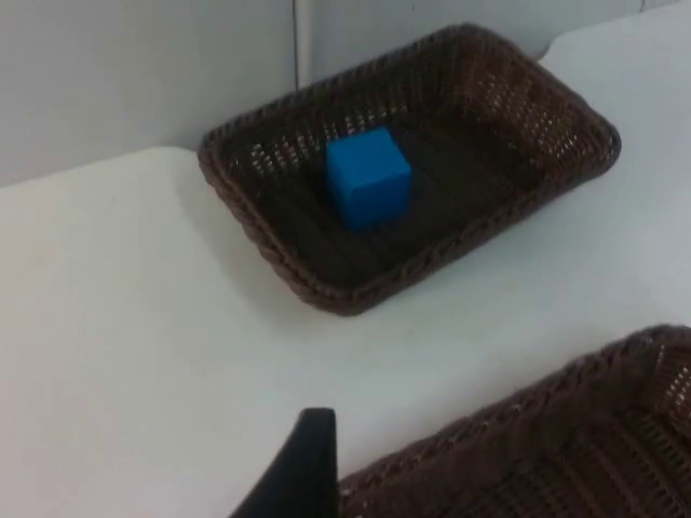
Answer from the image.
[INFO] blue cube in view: yep
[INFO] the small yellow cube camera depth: small yellow cube not found
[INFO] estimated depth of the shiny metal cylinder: not in view
